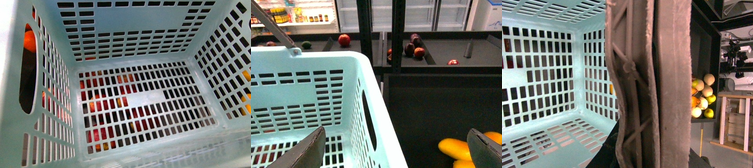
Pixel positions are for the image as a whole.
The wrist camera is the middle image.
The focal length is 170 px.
the brown handle seen at (x=264, y=18) along-axis distance ahead of gripper: 20.1 cm
sideways alignment to the brown handle seen at (x=264, y=18): 18.4 cm left
